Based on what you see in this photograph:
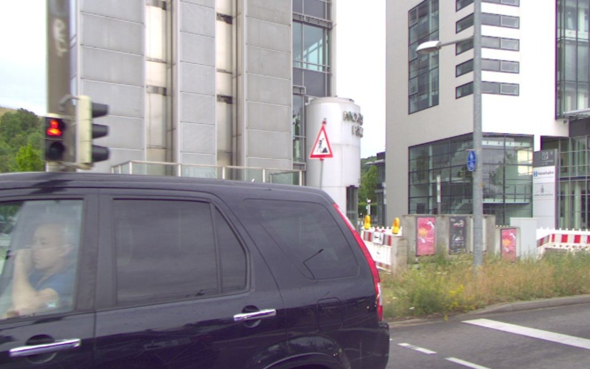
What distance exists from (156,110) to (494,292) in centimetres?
1584

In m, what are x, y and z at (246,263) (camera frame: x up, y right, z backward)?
(-0.43, -0.28, -2.94)

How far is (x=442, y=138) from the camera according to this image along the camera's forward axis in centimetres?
4661

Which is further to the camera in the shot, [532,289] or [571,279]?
[571,279]

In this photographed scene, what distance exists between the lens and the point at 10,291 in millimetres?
3147

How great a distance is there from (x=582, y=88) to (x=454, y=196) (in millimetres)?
13625

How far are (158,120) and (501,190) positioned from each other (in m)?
34.9

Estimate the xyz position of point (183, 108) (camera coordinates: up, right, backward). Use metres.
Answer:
(2.87, -4.47, -20.62)

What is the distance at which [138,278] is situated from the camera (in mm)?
3662

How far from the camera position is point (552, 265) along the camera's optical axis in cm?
1102

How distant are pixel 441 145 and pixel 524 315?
45.5 m

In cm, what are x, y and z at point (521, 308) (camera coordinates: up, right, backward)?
(-201, 375, -893)

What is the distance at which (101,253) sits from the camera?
240cm

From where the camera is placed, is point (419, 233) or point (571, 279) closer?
point (571, 279)

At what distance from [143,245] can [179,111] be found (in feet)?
61.8

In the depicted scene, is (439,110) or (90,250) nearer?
(90,250)

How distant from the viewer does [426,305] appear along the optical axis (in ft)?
27.0

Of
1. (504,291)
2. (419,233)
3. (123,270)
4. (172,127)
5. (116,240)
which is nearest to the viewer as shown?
(116,240)

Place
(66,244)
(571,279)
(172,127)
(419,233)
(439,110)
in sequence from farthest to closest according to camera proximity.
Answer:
(439,110) > (172,127) > (419,233) > (571,279) > (66,244)

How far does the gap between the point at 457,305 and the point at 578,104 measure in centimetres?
4425

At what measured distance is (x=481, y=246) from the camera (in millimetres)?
13417

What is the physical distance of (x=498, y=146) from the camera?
4307 cm

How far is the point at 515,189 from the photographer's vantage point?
4594 cm
